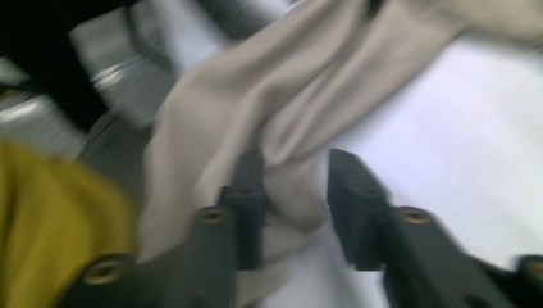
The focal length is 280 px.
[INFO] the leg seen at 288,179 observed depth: 10.8 cm
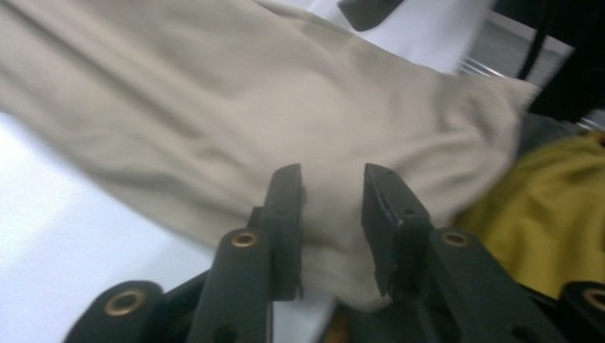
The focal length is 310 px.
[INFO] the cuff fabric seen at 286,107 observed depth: 14.6 cm
